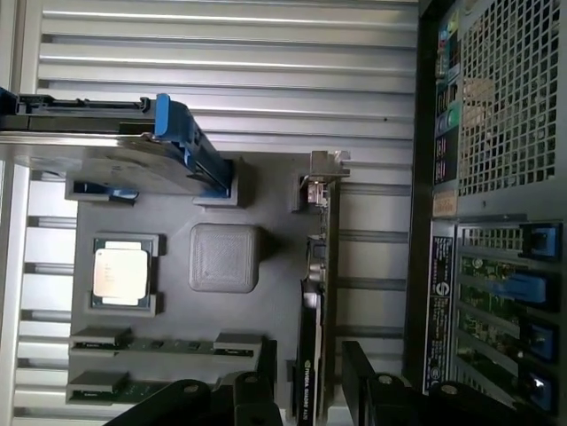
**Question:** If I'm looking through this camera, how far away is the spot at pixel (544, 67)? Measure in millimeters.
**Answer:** 159 mm

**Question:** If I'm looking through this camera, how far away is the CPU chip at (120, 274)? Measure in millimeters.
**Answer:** 272 mm

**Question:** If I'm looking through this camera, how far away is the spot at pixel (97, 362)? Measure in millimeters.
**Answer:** 282 mm

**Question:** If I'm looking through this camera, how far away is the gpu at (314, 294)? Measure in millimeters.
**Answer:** 216 mm

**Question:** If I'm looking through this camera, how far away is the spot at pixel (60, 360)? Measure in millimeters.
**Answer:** 293 mm

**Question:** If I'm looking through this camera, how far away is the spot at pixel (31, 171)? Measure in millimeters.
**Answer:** 301 mm

